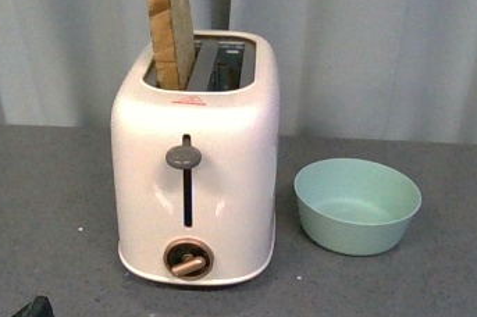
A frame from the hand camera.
[request] How wide do my fingers need to spread to hold the mint bowl @ (358, 207)?
[reply] About 113 mm
[request] what depth is the mint bowl @ (358, 207) at
[reply] About 578 mm
[request] Estimate the distance that separates the mint bowl @ (358, 207) and the toaster @ (195, 175).
[reply] About 245 mm
[request] Depth of the toaster @ (195, 175) from the viewer?
[reply] About 394 mm
